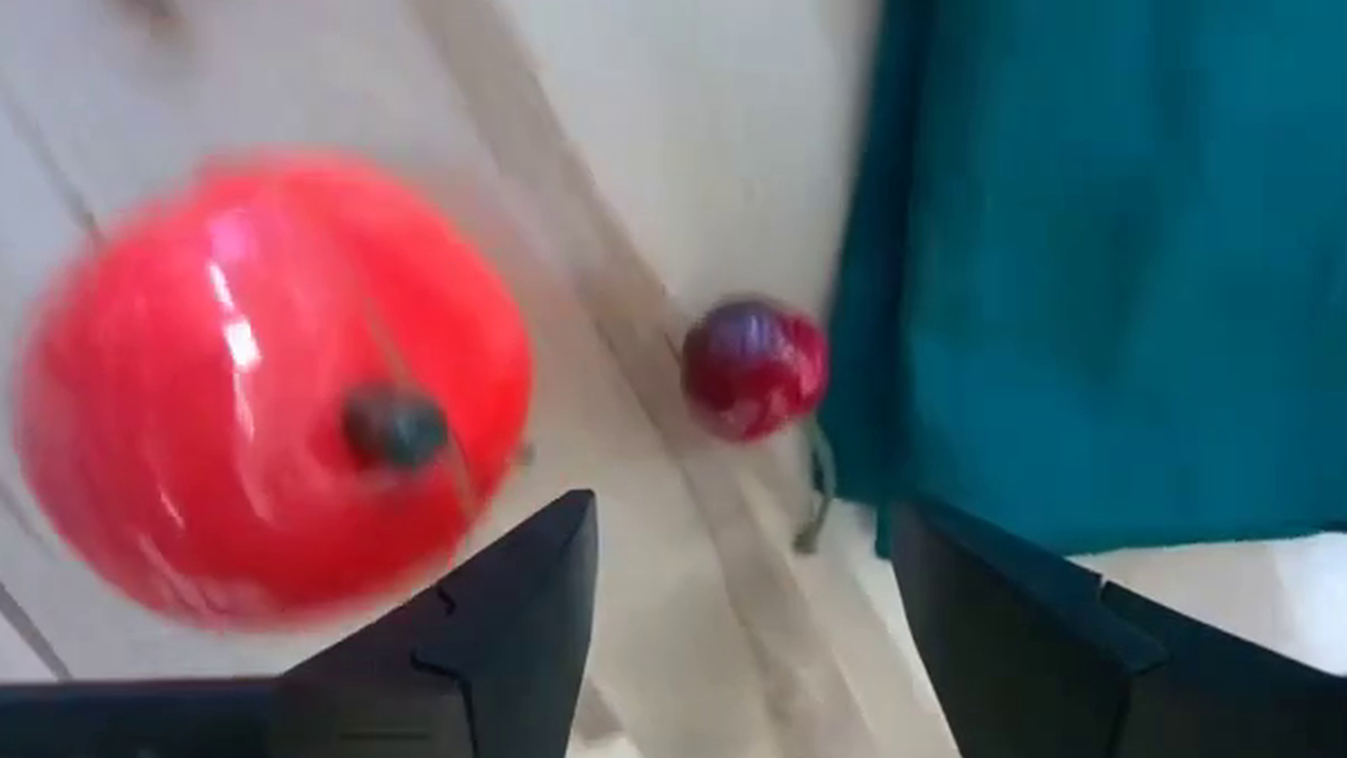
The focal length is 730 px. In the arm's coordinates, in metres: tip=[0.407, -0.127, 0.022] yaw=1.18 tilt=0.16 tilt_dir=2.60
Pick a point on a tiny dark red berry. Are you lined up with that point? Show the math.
Tiny dark red berry: pixel (752, 365)
Going straight down, the gripper lands at: (750, 471)
Offset right in the image: about -0.002 m
Offset up in the image: about 0.023 m
Image right, in the arm's axes = (cos(yaw), sin(yaw)) = (cos(1.18), sin(1.18)) = (0.381, 0.925)
Image up, in the arm's axes = (-sin(yaw), cos(yaw)) = (-0.925, 0.381)
Move = offset right * image right + offset up * image up = -0.002 * (0.381, 0.925) + 0.023 * (-0.925, 0.381) = (-0.022, 0.007) m
Target = tip + move = (0.407, -0.127) + (-0.022, 0.007) = (0.385, -0.120) m
Length of the move = sqrt((-0.022)^2 + 0.007^2) = 0.023 m
Lined up (within 0.02 m)? 0.023 >= 0.02, so no
